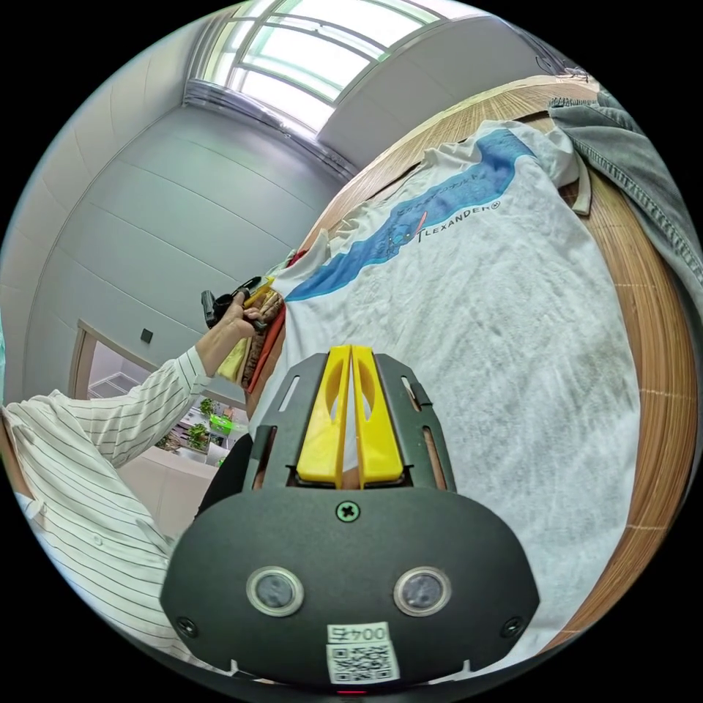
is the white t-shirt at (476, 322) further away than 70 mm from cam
yep
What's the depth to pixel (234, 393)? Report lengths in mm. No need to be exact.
1920 mm
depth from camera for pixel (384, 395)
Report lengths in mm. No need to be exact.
87 mm
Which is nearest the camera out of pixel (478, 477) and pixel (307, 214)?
pixel (478, 477)
